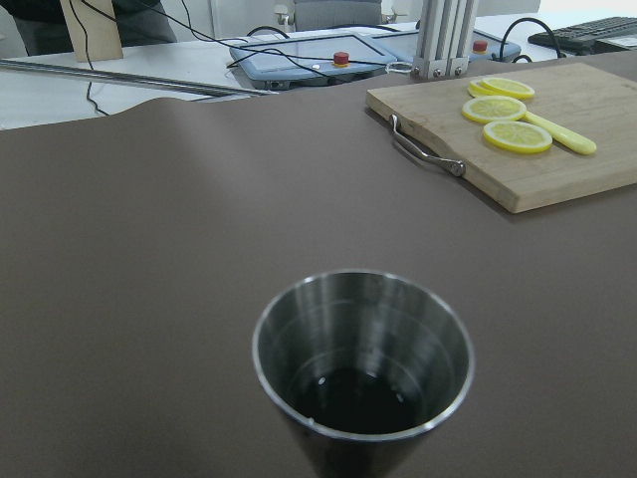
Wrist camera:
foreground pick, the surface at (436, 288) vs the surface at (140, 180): surface at (436, 288)
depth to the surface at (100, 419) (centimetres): 20.8
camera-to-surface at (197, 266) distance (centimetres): 29.5
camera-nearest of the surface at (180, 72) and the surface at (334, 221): surface at (334, 221)
